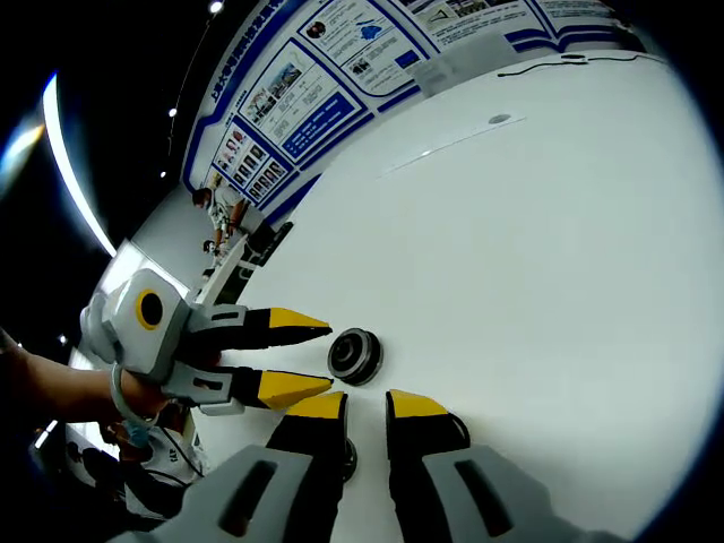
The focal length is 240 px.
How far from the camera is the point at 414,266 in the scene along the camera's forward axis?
0.208 m

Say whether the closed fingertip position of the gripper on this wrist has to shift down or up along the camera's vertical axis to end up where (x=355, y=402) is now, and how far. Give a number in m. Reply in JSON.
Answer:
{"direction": "down", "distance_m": 0.028}

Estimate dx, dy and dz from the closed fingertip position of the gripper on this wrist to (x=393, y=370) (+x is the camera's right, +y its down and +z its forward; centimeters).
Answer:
(1.4, 0.1, 3.1)

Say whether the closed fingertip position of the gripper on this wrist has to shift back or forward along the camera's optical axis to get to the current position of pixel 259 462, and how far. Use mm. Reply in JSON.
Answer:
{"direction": "back", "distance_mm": 80}

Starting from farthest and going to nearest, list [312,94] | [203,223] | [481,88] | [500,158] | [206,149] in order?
1. [203,223]
2. [206,149]
3. [312,94]
4. [481,88]
5. [500,158]

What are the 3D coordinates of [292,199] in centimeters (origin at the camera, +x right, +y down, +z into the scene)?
(-105.6, -113.3, 317.1)

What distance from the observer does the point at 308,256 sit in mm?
402

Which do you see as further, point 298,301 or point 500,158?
point 298,301

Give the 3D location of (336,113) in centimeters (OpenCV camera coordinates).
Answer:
(-28.8, -159.1, 189.2)

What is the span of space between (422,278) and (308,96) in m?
2.426

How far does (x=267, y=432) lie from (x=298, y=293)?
199mm

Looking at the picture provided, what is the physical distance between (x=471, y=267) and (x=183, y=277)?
15.769 ft

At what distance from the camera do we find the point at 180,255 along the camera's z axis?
346.0 cm

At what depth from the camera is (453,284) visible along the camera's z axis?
0.168m

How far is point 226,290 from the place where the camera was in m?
2.313

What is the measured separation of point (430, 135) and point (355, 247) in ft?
0.987

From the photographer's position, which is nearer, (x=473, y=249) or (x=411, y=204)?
(x=473, y=249)

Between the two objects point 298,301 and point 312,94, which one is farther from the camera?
point 312,94

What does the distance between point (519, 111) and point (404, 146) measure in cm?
26.1

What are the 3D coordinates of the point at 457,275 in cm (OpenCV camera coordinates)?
(6.8, -0.3, 16.9)

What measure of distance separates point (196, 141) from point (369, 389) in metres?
4.080

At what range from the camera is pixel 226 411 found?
0.123 metres

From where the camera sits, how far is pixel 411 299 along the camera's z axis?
187 millimetres

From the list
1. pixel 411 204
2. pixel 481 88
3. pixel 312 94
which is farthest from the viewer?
pixel 312 94

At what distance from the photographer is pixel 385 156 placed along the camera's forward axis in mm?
489

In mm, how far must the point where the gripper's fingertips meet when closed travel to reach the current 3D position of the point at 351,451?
52

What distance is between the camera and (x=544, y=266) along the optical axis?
122mm
